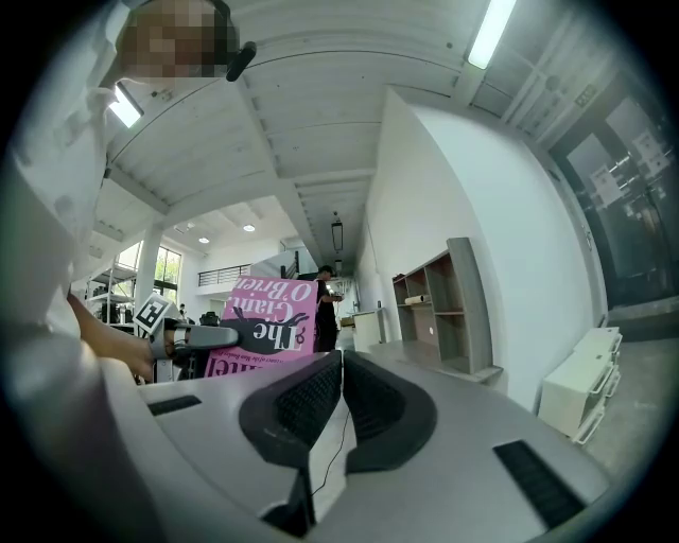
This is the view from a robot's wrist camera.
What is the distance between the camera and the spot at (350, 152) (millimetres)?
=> Maybe 1616 millimetres.
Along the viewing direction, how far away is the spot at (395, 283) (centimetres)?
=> Looks like 141.4 centimetres.
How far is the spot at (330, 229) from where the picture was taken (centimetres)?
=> About 335.3 centimetres.
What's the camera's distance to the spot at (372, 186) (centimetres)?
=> That's 206.3 centimetres.
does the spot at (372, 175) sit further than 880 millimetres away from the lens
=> yes
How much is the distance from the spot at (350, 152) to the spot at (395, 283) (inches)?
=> Around 61.8 inches.
